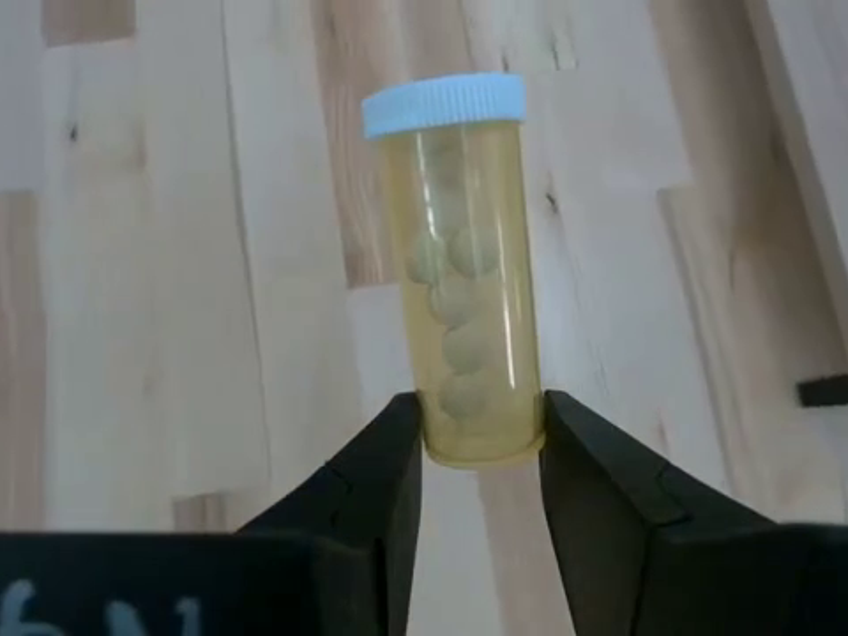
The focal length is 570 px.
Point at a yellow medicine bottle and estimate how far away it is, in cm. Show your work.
Location: (463, 265)
Edges: (441, 79), (466, 468)
Size in the image = sqrt((466 - 441)**2 + (468 - 79)**2) = 390 px
Actual size ~ 6.7 cm
Distance from the camera = focal length * actual size / size in the image = 570 * 6.7 / 390 = 9.8 cm
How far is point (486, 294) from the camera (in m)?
0.10
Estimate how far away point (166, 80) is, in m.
0.28
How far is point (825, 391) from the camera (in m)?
0.25
